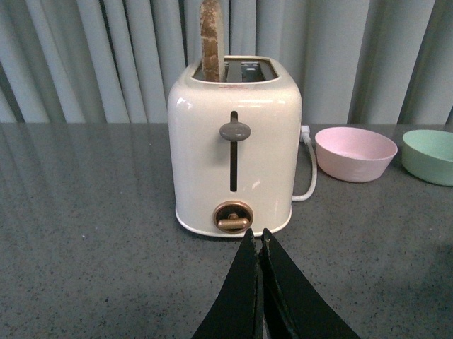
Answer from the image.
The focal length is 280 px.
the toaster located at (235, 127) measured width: 118mm
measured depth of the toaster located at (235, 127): 219mm
